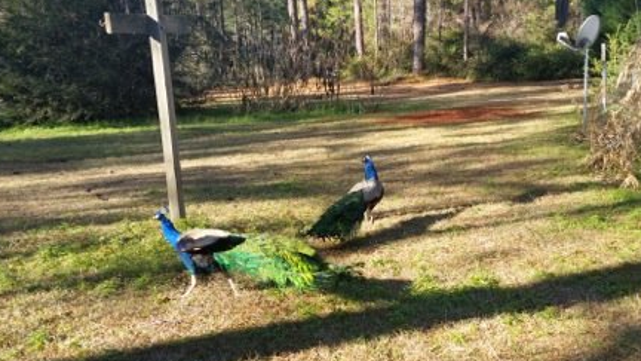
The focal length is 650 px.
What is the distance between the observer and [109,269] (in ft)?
17.6

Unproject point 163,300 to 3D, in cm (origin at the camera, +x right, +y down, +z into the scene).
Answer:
(-110, 85, 462)

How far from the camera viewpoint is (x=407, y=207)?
693cm

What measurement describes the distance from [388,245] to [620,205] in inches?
99.4

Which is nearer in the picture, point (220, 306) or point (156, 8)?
point (220, 306)

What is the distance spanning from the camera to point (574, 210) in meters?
6.24

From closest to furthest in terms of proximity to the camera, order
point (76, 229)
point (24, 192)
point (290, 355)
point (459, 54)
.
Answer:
1. point (290, 355)
2. point (76, 229)
3. point (24, 192)
4. point (459, 54)

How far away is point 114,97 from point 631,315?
16560 mm

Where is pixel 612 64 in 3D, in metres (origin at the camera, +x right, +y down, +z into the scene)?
(5.18, -2.06, 11.24)

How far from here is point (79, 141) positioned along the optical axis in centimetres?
1435

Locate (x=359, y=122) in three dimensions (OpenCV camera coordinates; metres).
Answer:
(0.93, -1.35, 15.17)

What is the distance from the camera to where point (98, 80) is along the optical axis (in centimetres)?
1786

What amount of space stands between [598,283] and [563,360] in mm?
1239

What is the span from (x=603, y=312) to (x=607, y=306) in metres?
0.11

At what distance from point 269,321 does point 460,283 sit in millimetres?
1409

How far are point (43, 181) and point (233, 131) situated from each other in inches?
232

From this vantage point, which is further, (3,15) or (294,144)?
(3,15)

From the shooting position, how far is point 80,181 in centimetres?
932

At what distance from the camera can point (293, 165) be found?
390 inches

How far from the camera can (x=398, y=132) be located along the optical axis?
12.9 m

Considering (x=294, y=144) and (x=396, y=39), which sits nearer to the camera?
(x=294, y=144)

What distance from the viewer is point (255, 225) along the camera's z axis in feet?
21.1

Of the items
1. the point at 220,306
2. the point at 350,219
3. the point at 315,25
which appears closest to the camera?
the point at 220,306
